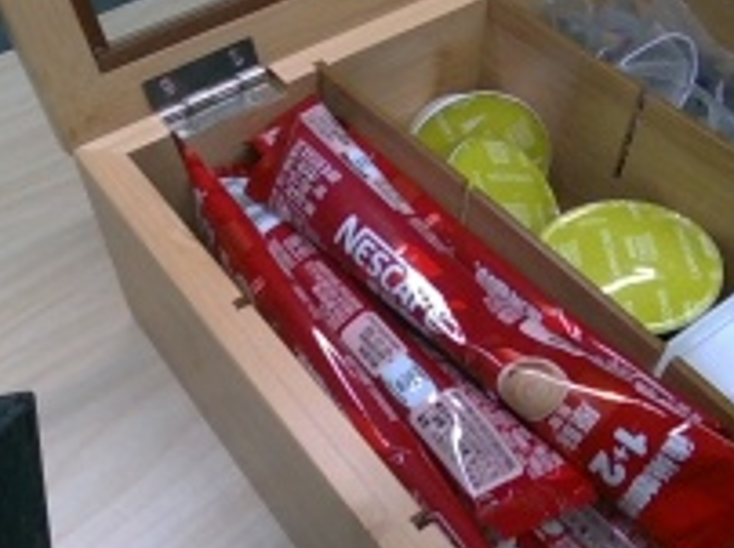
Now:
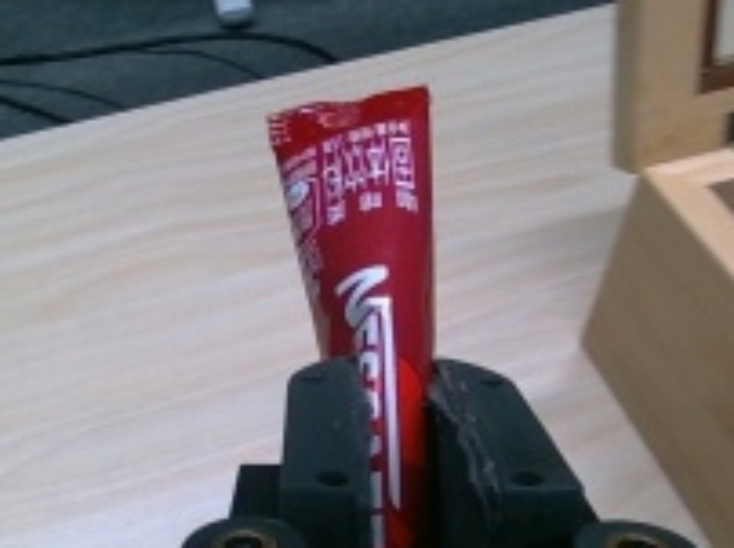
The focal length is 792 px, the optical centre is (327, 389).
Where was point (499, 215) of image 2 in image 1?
[62, 209]
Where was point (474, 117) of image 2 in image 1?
[42, 119]
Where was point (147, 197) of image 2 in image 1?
out of view
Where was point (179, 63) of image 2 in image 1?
out of view
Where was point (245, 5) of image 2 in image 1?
out of view
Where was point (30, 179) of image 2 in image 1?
out of view
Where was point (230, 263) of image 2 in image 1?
out of view
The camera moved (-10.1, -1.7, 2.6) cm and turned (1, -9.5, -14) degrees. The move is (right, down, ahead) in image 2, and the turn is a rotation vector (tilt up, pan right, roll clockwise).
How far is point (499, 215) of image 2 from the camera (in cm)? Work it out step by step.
In image 1: (62, 209)
Lens distortion: small
Corrected for the turn = (62, 209) rotated by (-1, 9.5, 14) degrees = (248, 189)
Parallax in x = 248 - 499 = -251 px
Pixels from centre = 248 - 327 = -79 px
Depth = (focal length × move right - pixels from centre × move ahead) / parallax = (792 × (-10.1) - (-79) × 2.6) / (-251) = (-7999.2 - (-205.4)) / (-251) = -7793.8 / (-251) = 31.1 cm
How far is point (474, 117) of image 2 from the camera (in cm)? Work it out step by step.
In image 1: (42, 119)
Lens distortion: small
Corrected for the turn = (42, 119) rotated by (-1, 9.5, 14) degrees = (251, 101)
Parallax in x = 251 - 474 = -223 px
Pixels from centre = 251 - 327 = -76 px
Depth = (focal length × move right - pixels from centre × move ahead) / parallax = (792 × (-10.1) - (-76) × 2.6) / (-223) = (-7999.2 - (-197.6)) / (-223) = -7801.6 / (-223) = 35.0 cm
